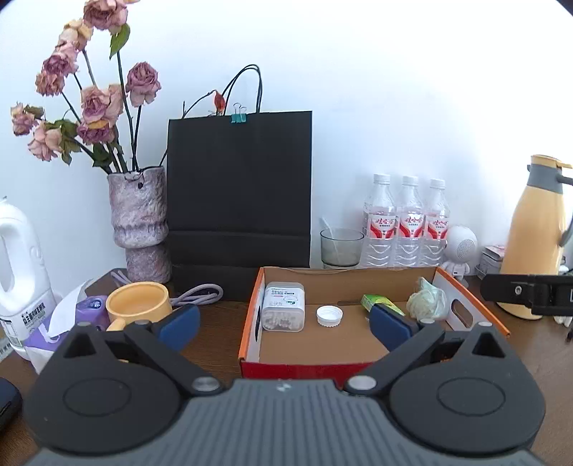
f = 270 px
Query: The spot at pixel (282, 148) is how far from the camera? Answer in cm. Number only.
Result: 40.5
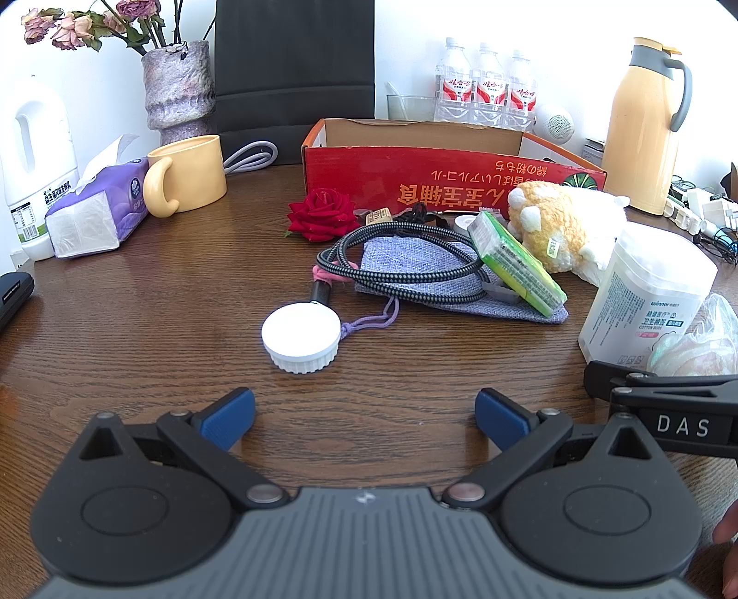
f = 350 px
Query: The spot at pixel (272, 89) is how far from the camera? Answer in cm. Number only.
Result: 43.9
